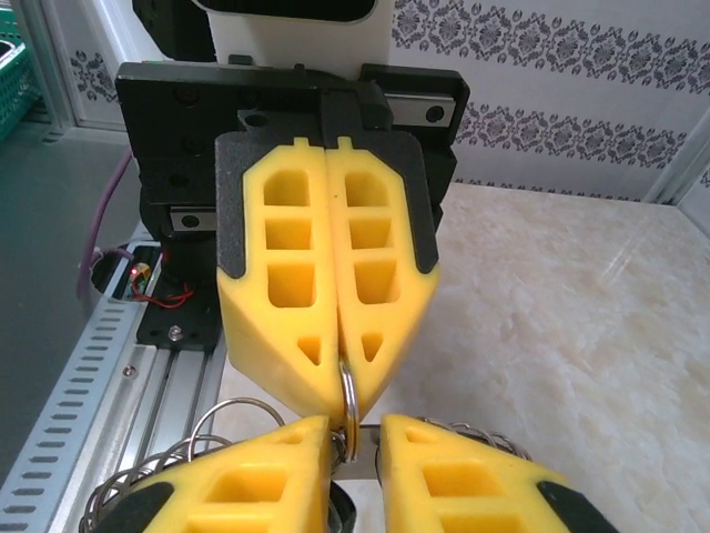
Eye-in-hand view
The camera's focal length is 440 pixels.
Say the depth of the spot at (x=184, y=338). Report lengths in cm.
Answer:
Approximately 39.9 centimeters
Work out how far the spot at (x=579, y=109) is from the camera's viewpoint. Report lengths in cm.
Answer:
Approximately 69.9 centimeters
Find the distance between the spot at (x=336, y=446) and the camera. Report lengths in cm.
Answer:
Approximately 9.4 centimeters
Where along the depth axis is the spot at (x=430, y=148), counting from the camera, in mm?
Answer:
Approximately 150 millimeters
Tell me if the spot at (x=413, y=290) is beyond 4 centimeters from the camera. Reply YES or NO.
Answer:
YES
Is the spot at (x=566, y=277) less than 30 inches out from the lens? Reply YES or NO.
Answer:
YES
